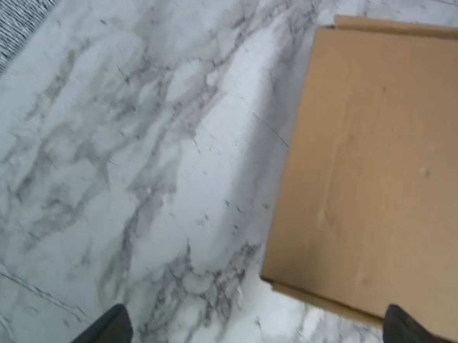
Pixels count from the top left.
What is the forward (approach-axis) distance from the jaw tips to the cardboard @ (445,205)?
Close to 4.1 cm.
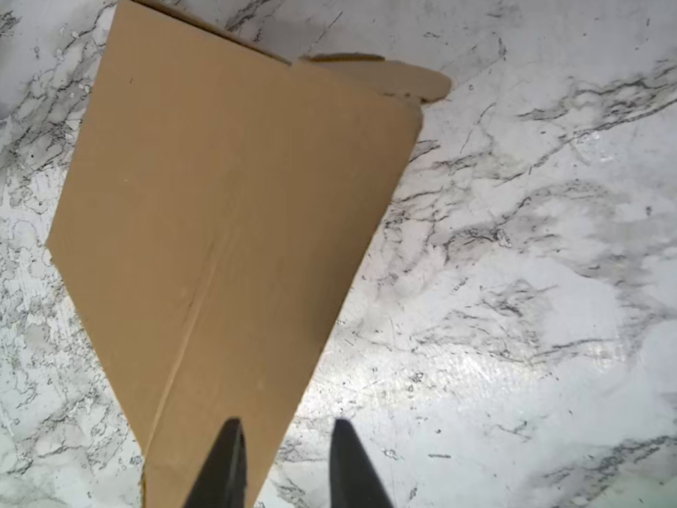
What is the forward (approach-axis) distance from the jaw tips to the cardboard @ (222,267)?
Close to 7.0 cm.
